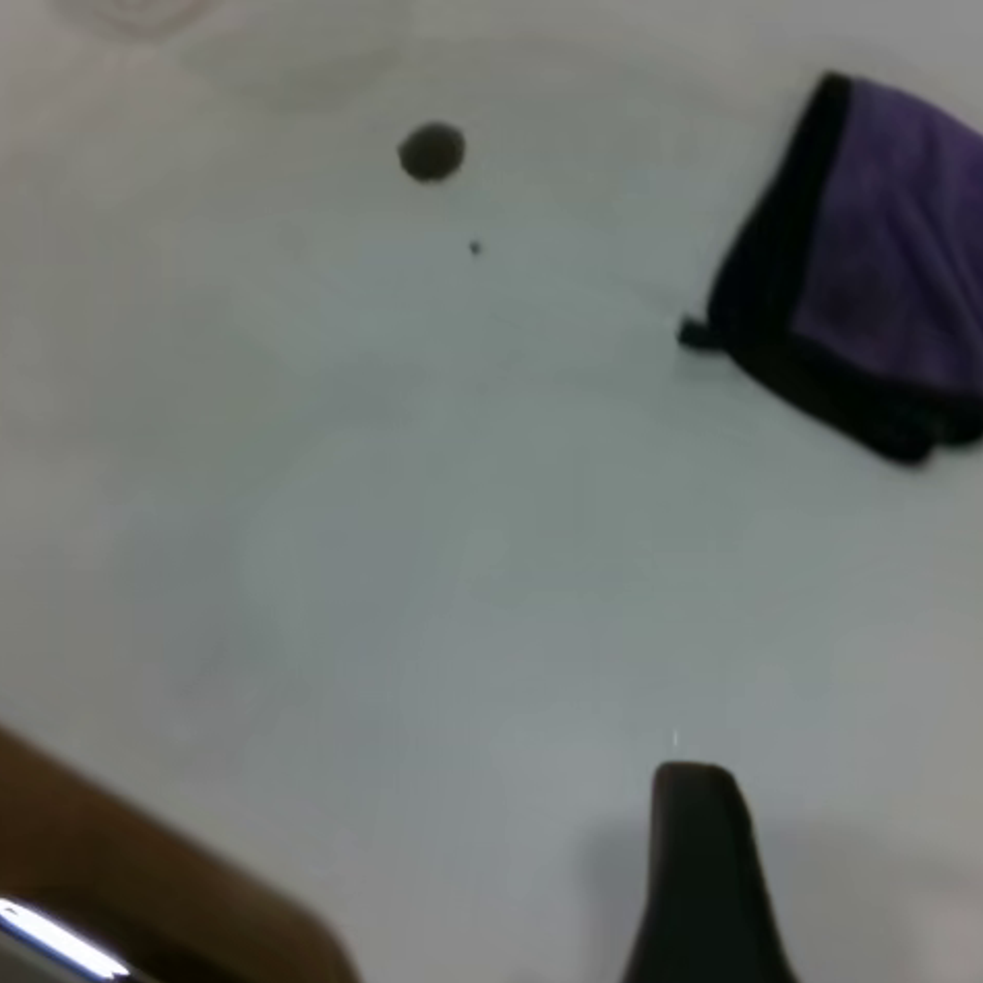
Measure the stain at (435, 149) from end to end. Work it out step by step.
Real size ≈ 2.7 cm
Edge pixels: (411, 174), (457, 129)
Size in pixels = √((457 − 411)² + (174 − 129)²) = 64 px
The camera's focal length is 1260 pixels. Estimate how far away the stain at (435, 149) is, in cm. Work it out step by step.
Depth = focal length × real size ÷ size in pixels = 1260 × 2.7 ÷ 64 = 53.2 cm
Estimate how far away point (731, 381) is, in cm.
47.9
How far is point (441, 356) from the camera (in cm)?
48.9
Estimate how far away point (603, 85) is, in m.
0.52
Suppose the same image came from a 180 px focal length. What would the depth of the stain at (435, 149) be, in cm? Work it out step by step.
Depth = focal length × real size ÷ size in pixels = 180 × 2.7 ÷ 64 = 7.6 cm
